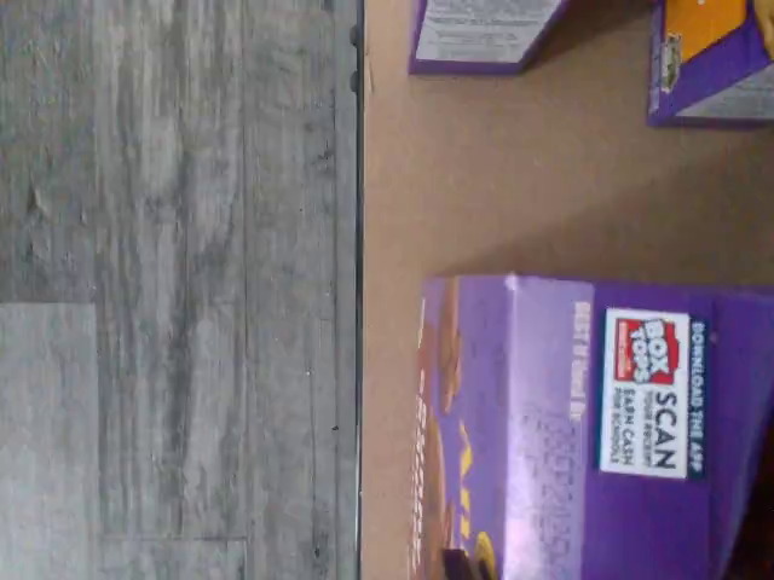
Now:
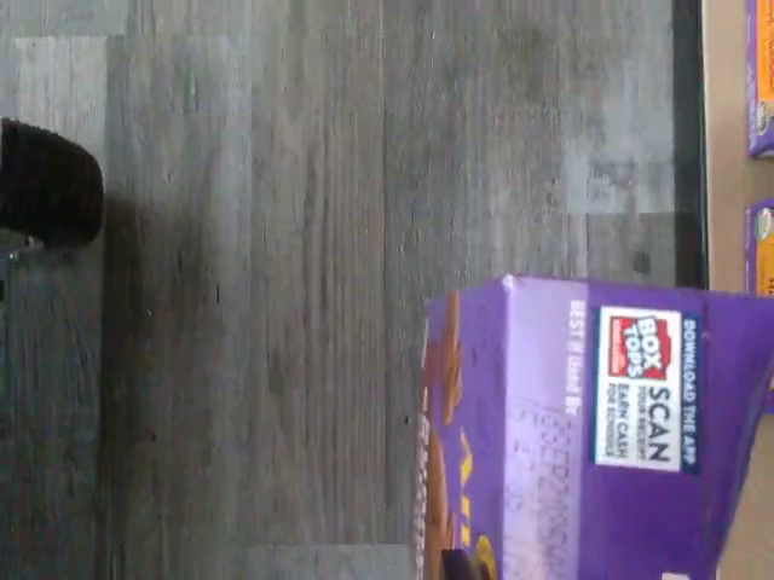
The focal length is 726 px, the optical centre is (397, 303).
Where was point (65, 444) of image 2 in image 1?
out of view
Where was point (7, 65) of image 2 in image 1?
out of view
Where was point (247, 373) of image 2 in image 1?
out of view
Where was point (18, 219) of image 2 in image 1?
out of view
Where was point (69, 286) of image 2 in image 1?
out of view
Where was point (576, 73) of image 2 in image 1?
out of view
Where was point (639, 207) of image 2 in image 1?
out of view
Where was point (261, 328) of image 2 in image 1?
out of view
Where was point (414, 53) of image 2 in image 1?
out of view
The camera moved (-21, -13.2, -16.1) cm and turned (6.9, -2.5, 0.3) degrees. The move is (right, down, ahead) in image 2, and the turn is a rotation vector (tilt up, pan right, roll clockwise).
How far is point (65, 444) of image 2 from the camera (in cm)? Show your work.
In image 1: out of view, so can't triangulate
Depth by eye: about 54.8 cm
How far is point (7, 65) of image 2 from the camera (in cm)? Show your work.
In image 1: out of view, so can't triangulate
Depth by eye: about 56.6 cm
